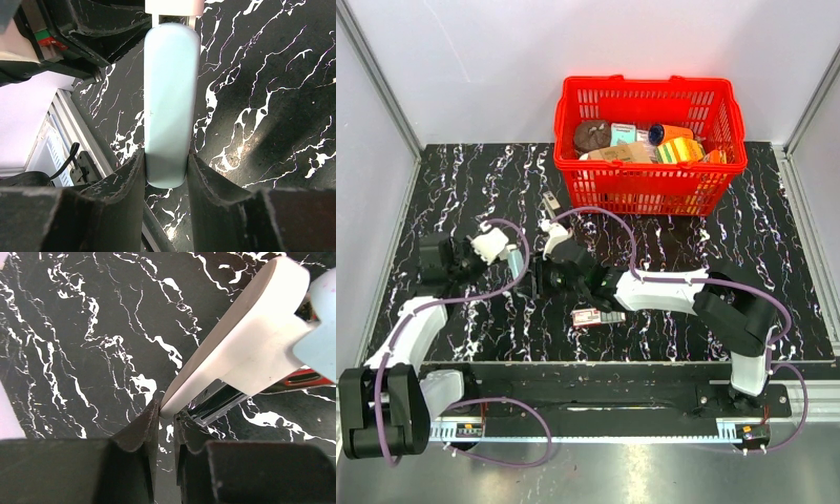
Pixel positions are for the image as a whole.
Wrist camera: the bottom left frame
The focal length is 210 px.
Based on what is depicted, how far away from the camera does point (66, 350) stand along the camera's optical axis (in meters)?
0.322

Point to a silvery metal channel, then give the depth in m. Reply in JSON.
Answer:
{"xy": [218, 404], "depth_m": 0.127}

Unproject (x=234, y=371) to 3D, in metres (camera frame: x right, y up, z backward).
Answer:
(0.030, 0.004, -0.095)

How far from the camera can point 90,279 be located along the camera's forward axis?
310 mm

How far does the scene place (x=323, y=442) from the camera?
0.590ft

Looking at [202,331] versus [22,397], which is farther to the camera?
[22,397]

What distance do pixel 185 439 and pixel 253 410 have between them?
146 millimetres

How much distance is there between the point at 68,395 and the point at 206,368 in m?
0.279

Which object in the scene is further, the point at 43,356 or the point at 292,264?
the point at 43,356

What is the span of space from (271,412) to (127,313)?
8.39 inches

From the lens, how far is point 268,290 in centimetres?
6.6

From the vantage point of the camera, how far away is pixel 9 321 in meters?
0.392

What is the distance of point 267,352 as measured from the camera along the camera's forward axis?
0.274ft

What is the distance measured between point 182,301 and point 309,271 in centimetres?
12.8

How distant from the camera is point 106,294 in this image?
294mm

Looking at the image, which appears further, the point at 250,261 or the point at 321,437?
the point at 250,261

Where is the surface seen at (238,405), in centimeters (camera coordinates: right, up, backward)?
(7.2, -2.6, -21.2)

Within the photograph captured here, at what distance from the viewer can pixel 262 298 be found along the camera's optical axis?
6.7 cm
